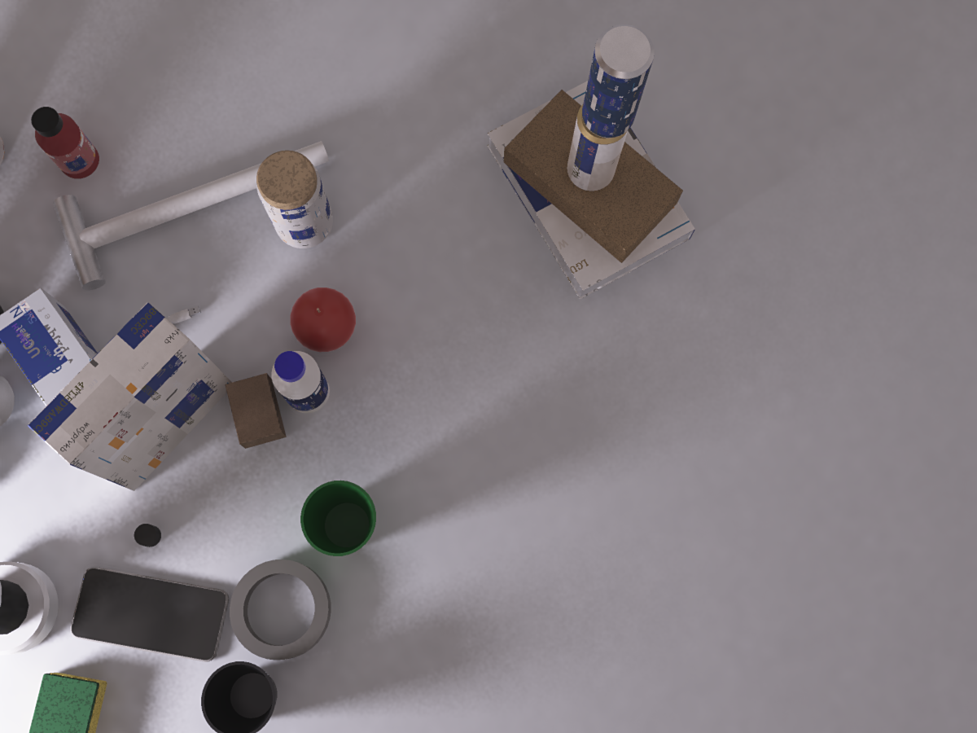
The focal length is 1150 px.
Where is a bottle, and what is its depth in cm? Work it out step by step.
Location: (300, 381)
Edge pixels: (282, 395), (318, 366)
Size in the image = √((318 - 282)² + (395 - 366)²) = 46 px
Real size ≈ 4.7 cm
Distance = focal length · real size / size in the image = 1150 · 4.7 / 46 = 117.5 cm
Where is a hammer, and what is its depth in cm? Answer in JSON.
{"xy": [150, 216], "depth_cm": 131.5}
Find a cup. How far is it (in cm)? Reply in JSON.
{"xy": [238, 698], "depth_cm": 121.7}
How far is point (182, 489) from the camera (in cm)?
127.0
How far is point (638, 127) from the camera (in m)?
1.374
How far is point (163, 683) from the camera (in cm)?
122.3
